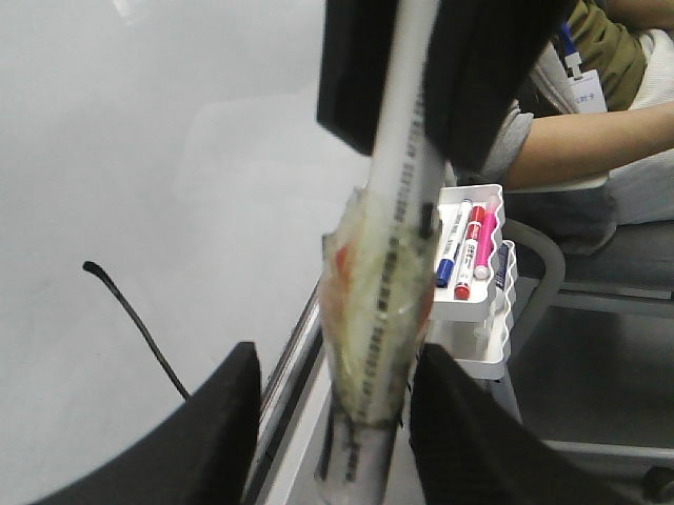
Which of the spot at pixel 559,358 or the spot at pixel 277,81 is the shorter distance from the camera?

That's the spot at pixel 277,81.

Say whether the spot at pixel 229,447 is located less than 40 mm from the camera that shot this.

No

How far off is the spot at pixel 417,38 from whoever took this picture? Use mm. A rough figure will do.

About 92 mm.

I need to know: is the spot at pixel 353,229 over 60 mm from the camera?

Yes

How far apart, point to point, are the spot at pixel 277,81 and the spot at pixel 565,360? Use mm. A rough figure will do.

My estimate is 1057 mm.

